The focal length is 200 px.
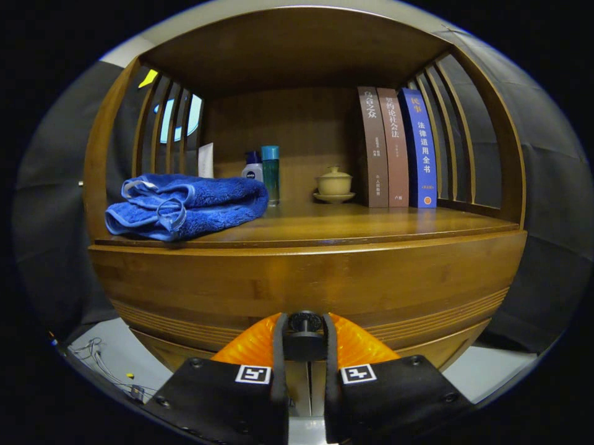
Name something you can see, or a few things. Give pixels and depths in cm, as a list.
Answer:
- wooden cabinet (309, 284): 13.3 cm

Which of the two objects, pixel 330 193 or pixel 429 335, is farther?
pixel 330 193

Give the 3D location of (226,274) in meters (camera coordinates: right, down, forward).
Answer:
(-0.051, 0.042, 0.135)

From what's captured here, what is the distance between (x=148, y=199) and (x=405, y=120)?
1.405ft

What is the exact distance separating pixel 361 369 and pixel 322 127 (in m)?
0.527

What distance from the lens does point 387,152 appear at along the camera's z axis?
1.004 feet

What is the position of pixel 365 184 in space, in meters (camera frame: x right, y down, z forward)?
(0.122, -0.079, 0.343)

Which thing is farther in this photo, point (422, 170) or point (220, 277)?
point (422, 170)

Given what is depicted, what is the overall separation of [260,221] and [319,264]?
0.130 meters

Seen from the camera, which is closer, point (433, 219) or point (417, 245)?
point (417, 245)

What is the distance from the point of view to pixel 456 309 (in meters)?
0.132

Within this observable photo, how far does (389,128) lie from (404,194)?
14.0cm

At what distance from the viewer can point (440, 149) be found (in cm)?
30.0

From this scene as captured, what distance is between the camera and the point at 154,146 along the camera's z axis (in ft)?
0.918

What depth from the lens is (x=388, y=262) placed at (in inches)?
5.04

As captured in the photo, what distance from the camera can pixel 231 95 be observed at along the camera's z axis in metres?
0.442

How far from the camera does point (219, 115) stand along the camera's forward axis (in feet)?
1.499

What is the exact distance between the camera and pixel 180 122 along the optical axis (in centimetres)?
36.4
